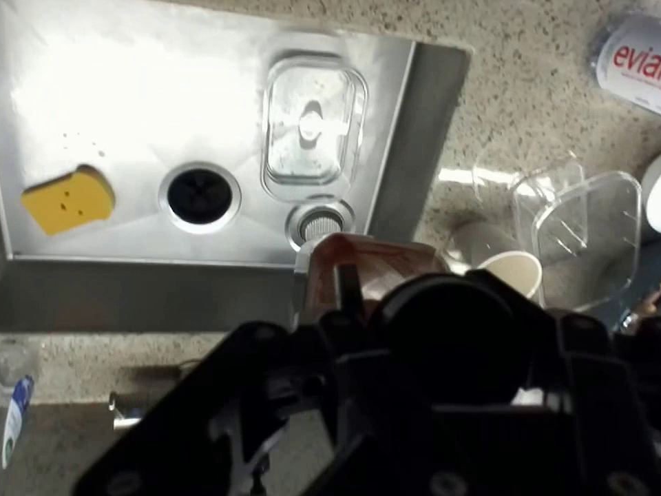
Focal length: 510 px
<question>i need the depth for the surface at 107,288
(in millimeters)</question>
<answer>696 millimeters</answer>
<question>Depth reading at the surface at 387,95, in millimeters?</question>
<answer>705 millimeters</answer>
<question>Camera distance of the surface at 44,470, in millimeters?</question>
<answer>592 millimeters</answer>
